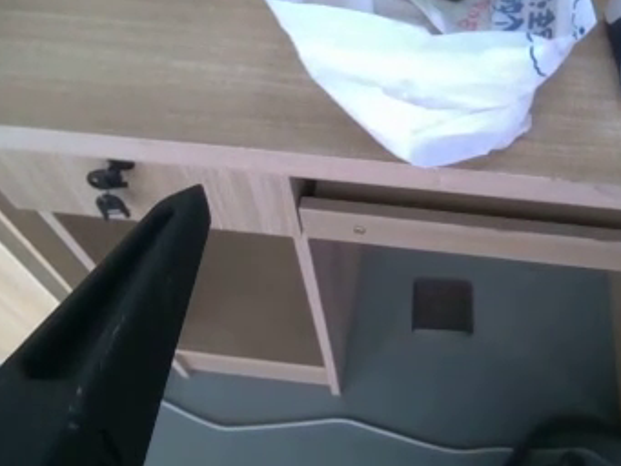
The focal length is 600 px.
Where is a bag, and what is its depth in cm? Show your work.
Pixel: (432, 64)
Opposite edges: (283, 27), (590, 27)
Apparent size = 590 − 283 = 307 px
Physical size ≈ 22.2 cm
Depth = focal length × physical size / apparent size = 600 × 22.2 / 307 = 43.4 cm
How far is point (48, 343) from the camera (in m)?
0.09
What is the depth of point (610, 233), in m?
0.52
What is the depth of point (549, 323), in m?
1.12
